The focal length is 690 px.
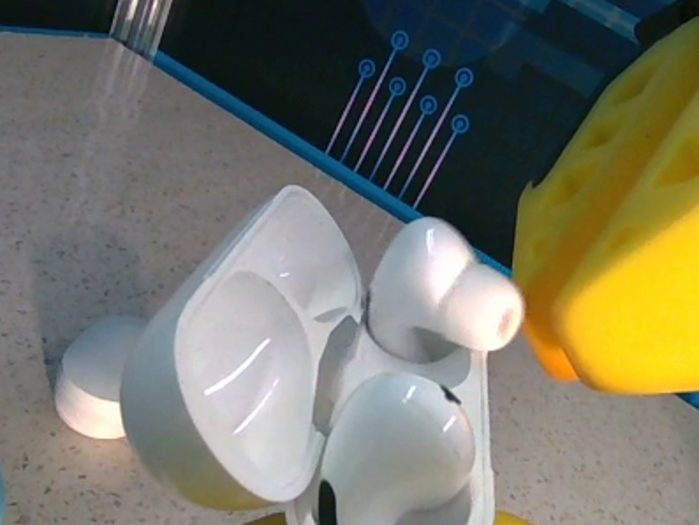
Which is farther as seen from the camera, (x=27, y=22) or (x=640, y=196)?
(x=27, y=22)

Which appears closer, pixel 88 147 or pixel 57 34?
pixel 88 147

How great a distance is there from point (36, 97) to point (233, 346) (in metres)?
0.514

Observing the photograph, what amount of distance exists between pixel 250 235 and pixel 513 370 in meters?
0.419

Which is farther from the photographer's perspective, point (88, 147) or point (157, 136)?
point (157, 136)

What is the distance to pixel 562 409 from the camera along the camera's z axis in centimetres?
45.9

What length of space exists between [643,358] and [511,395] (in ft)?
1.225

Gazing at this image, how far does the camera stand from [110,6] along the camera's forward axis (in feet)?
2.445

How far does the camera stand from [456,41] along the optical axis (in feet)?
2.150

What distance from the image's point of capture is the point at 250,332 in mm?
73

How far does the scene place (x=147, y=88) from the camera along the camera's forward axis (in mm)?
636

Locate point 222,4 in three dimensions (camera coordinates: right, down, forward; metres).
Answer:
(-0.133, -0.270, 0.744)

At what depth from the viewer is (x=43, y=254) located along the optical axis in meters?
0.357

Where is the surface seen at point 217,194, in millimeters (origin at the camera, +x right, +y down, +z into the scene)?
(-96, -49, 511)

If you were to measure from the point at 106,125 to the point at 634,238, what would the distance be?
504mm

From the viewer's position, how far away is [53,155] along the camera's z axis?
45.2cm

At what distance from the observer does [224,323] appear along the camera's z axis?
0.229 feet
